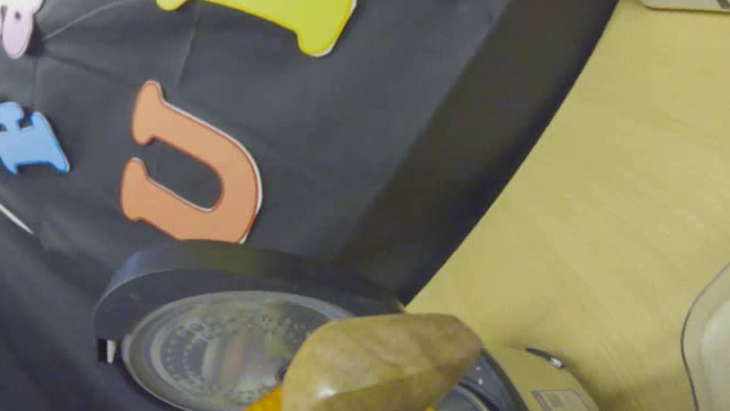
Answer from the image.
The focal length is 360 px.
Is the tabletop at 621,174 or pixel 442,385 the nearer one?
pixel 442,385
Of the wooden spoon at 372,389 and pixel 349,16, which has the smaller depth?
wooden spoon at 372,389
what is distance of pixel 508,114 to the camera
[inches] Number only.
19.9
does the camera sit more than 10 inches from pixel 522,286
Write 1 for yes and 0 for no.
1
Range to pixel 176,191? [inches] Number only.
22.2
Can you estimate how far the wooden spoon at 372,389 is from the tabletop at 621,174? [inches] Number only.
16.9
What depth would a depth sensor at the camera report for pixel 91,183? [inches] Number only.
21.7
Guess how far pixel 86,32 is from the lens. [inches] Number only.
15.4
